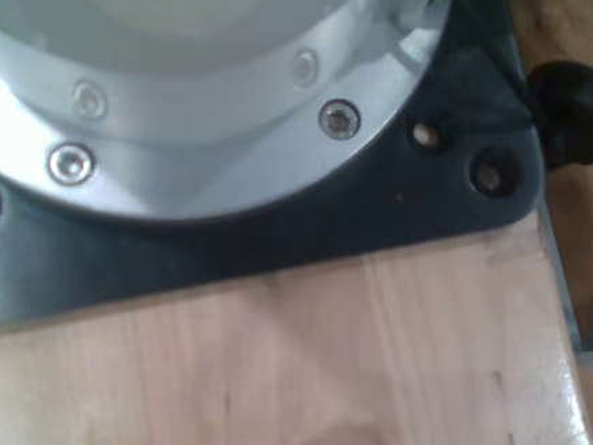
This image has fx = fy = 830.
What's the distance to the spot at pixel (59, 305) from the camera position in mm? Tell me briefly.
Its depth is about 176mm.
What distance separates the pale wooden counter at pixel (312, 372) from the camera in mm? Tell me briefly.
Estimated at 182mm.
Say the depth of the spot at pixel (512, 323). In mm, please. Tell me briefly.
That's 188mm.
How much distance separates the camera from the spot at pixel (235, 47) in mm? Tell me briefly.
I'd say 101mm.
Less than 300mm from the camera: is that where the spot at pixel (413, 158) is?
yes
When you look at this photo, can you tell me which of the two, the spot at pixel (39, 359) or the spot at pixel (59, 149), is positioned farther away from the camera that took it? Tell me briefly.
The spot at pixel (39, 359), I'd say.
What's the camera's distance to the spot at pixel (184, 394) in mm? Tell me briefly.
Looks like 179mm.
